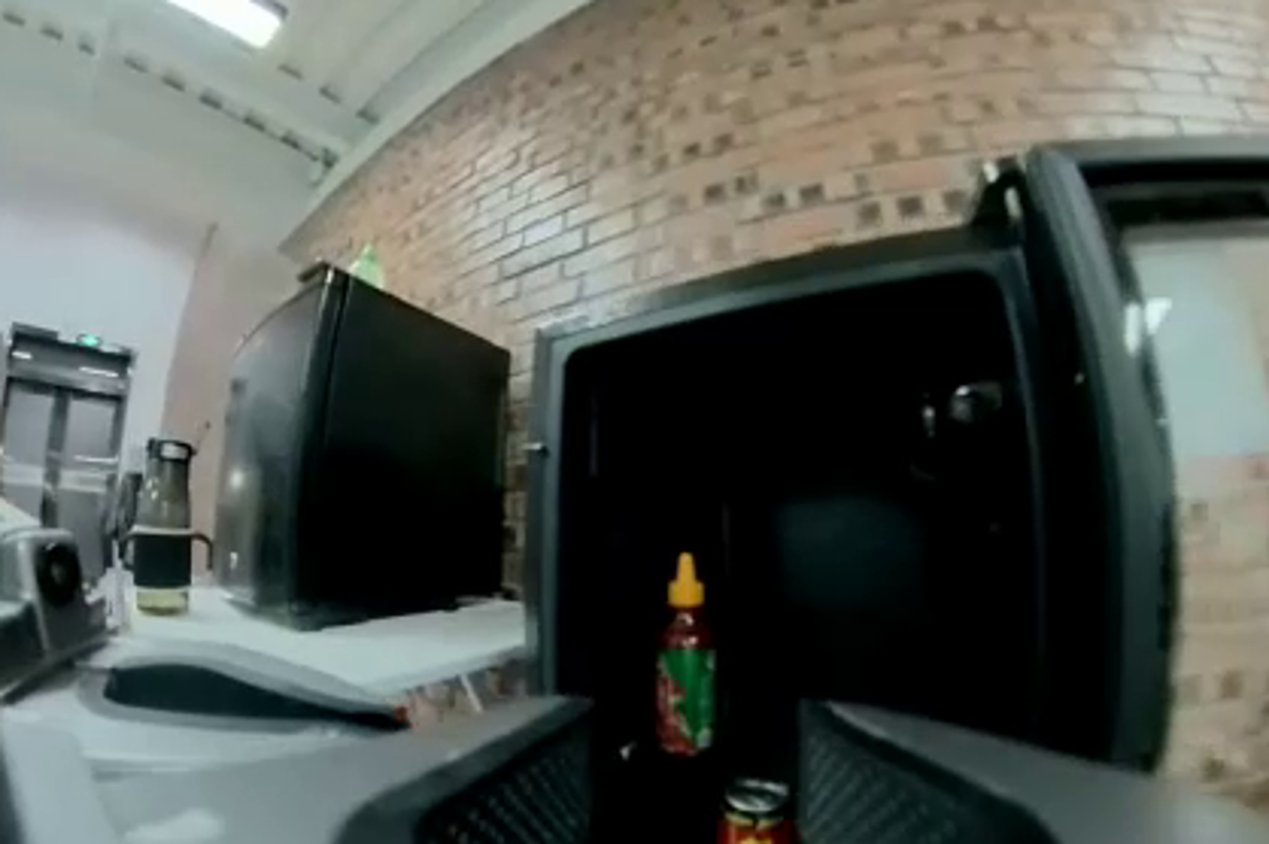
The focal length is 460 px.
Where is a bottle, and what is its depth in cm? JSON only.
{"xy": [690, 642], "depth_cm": 38.9}
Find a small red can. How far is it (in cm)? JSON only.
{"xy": [757, 836], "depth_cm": 30.7}
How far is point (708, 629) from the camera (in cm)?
39.9
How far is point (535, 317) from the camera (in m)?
0.89
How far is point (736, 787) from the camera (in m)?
0.35
